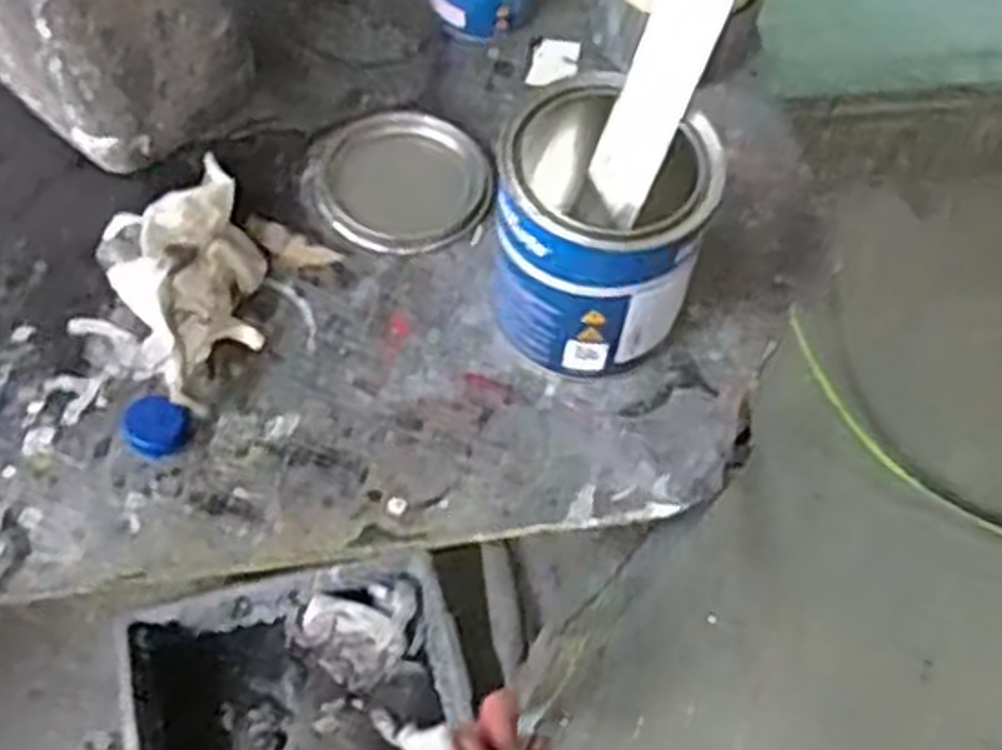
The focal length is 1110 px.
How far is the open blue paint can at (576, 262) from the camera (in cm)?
59.2
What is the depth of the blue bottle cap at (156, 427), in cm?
57.3
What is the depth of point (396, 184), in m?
0.667
